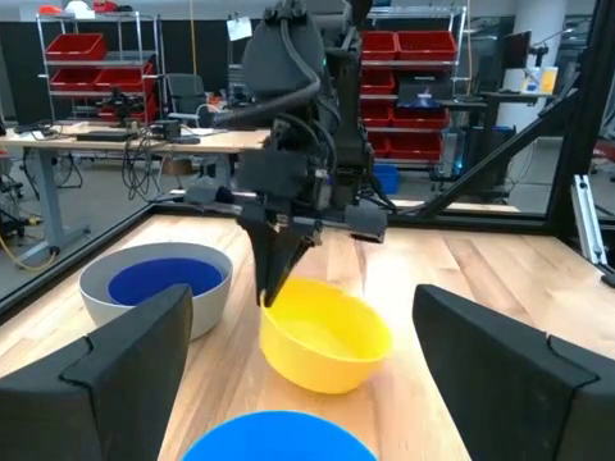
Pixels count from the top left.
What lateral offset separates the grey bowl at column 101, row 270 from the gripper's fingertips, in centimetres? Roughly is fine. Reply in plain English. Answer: Seen from the wrist camera, the grey bowl at column 101, row 270 is offset from the fingertips by 20 cm to the left.
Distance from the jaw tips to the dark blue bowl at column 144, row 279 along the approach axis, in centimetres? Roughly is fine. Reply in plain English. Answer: Looking down the gripper's axis, the fingertips are behind the dark blue bowl at column 144, row 279 by 33 cm.
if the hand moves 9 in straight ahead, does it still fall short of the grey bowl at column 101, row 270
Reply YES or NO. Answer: YES
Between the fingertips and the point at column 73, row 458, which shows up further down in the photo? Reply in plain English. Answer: In the photo, the point at column 73, row 458 appears further down.
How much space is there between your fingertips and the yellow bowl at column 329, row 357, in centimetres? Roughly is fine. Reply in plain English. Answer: The separation between the fingertips and the yellow bowl at column 329, row 357 measures 22 cm.
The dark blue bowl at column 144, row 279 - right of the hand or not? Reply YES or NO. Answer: NO
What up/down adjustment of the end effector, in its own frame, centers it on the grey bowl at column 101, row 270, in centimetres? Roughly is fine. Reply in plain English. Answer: In gripper coordinates, the vertical correction needed to align with the grey bowl at column 101, row 270 is 14 cm down.
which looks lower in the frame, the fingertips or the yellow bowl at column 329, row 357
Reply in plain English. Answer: The yellow bowl at column 329, row 357 is lower in the frame.
